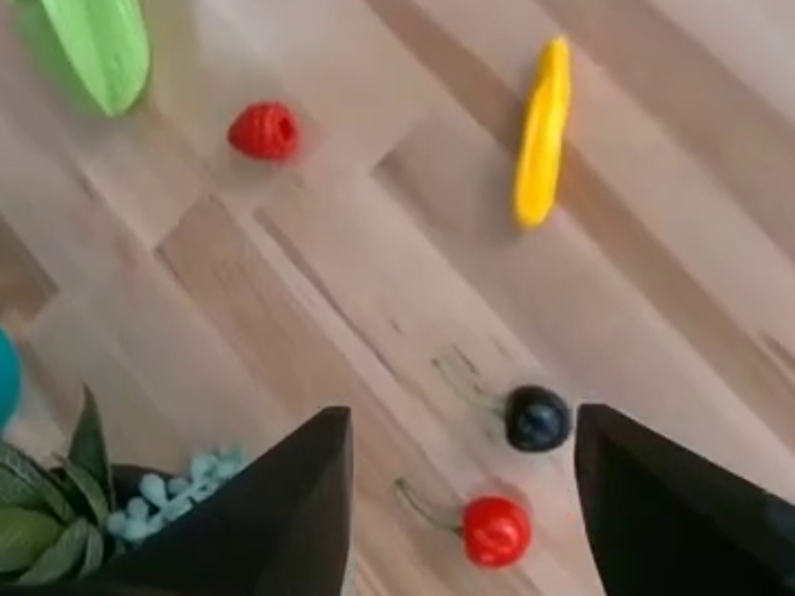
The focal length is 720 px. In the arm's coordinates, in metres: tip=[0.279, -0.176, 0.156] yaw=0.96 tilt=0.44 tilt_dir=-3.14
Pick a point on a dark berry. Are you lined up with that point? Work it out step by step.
Dark berry: at (537, 420)
Going straight down, the gripper lands at: (546, 361)
Offset right in the image ≈ -0.001 m
Offset up in the image ≈ -0.019 m
Image right, in the arm's axes = (cos(yaw), sin(yaw)) = (cos(0.96), sin(0.96)) = (0.574, 0.819)
Image up, in the arm's axes = (-sin(yaw), cos(yaw)) = (-0.819, 0.574)
Move = offset right * image right + offset up * image up = -0.001 * (0.574, 0.819) + (-0.019) * (-0.819, 0.574) = (0.015, -0.012) m
Target = tip + move = (0.279, -0.176) + (0.015, -0.012) = (0.294, -0.188) m
Length of the move = sqrt(0.015^2 + (-0.012)^2) = 0.019 m
Lined up (within 0.02 m)? 0.019 < 0.02, so yes
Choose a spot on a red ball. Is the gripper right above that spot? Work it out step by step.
Red ball: at (495, 528)
Going straight down, the gripper lands at: (546, 361)
Offset right in the image ≈ -0.016 m
Offset up in the image ≈ -0.060 m
Image right, in the arm's axes = (cos(yaw), sin(yaw)) = (cos(0.96), sin(0.96)) = (0.574, 0.819)
Image up, in the arm's axes = (-sin(yaw), cos(yaw)) = (-0.819, 0.574)
Move = offset right * image right + offset up * image up = -0.016 * (0.574, 0.819) + (-0.060) * (-0.819, 0.574) = (0.040, -0.048) m
Target = tip + move = (0.279, -0.176) + (0.040, -0.048) = (0.319, -0.224) m
Length of the move = sqrt(0.040^2 + (-0.048)^2) = 0.062 m
Lined up (within 0.02 m)? 0.062 >= 0.02, so no
